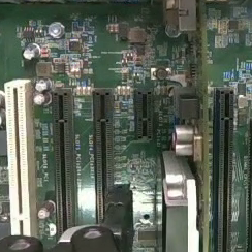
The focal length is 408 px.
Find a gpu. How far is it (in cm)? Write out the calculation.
Pixel: (181, 230)
Opposite edges: (164, 229), (196, 229)
Size in pixels = 196 - 164 = 32 px
Actual size ≈ 1.1 cm
Distance from the camera = focal length × actual size / size in pixels = 408 × 1.1 / 32 = 14.0 cm
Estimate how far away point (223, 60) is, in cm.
21.1
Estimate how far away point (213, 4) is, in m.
0.208
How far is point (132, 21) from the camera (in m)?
0.206
